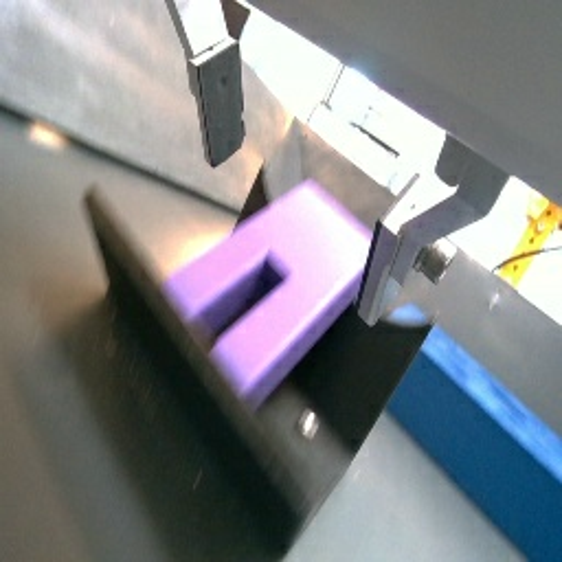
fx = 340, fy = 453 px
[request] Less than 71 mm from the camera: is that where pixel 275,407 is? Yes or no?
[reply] no
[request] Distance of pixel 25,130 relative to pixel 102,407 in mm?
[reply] Best guess: 204 mm.
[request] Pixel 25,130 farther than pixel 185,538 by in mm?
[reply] Just about 139 mm.
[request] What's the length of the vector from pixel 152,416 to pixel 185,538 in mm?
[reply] The distance is about 38 mm.
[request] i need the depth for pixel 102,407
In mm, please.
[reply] Maybe 117 mm.
